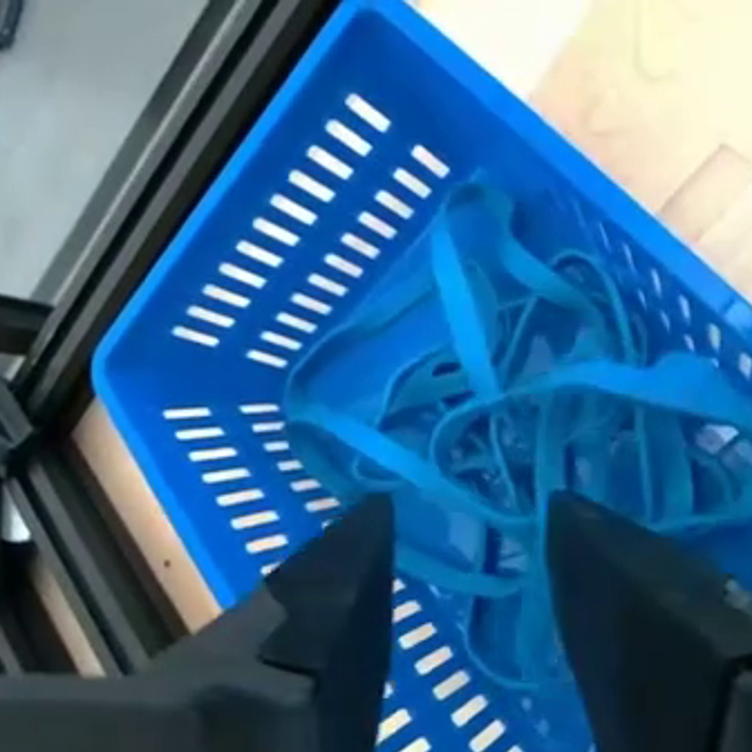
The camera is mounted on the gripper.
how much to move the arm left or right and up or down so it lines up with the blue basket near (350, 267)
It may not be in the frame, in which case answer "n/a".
left by 2.5 cm, up by 2.5 cm
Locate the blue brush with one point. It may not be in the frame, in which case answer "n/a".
n/a
